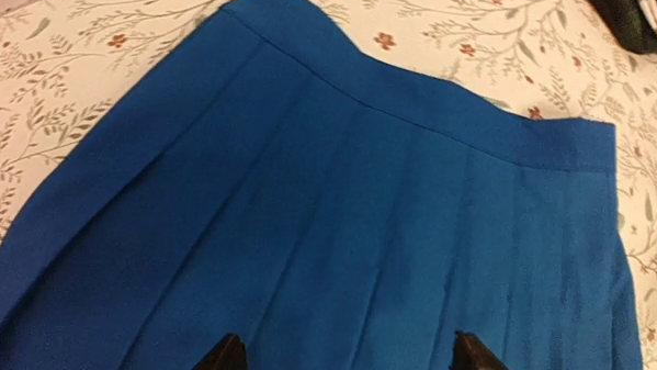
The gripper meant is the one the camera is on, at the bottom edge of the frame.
Question: To grab the blue cloth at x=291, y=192, do I steer left or right?
A: right
B: left
Answer: B

Question: Measured only along the gripper's pointing direction, how far away from the fingertips is the blue cloth?
A: 246 millimeters
B: 129 millimeters
Answer: B

